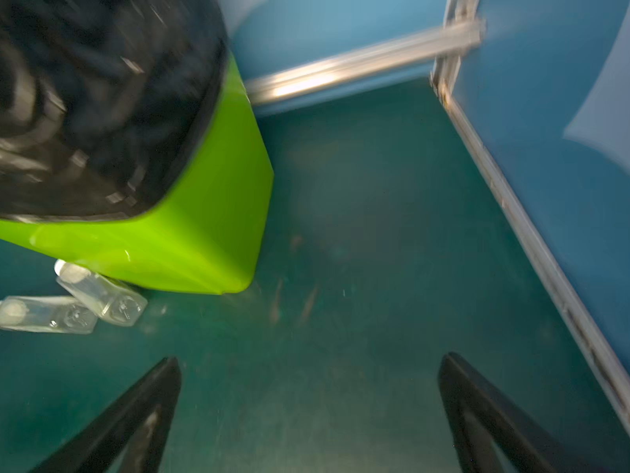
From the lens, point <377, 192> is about 43.6 centimeters away.
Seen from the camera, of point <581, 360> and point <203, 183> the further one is point <581, 360>.
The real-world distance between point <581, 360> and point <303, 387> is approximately 30.3 centimeters.
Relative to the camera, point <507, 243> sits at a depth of 37.0 centimeters.
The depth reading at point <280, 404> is 33.0 centimeters.
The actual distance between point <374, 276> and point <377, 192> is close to 13.5 centimeters.
